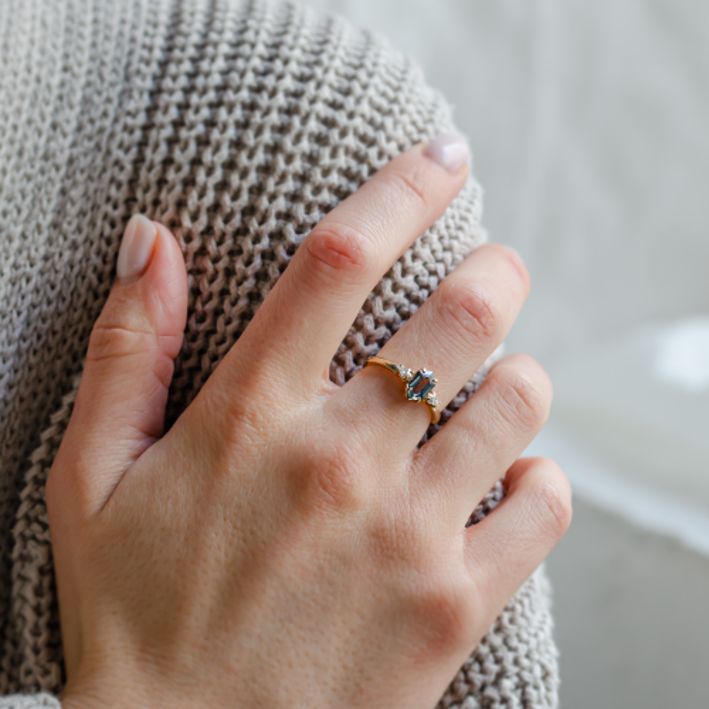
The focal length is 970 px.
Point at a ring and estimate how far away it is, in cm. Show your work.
Position in the image: (414, 384)
Edge pixels: (375, 356), (440, 411)
Size in the image = √((440 − 375)² + (411 − 356)²) = 85 px
Physical size ≈ 1.8 cm
Distance = focal length × physical size / size in the image = 970 × 1.8 / 85 = 20.5 cm
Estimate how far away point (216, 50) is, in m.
0.221
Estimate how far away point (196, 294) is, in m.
0.216
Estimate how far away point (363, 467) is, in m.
0.203
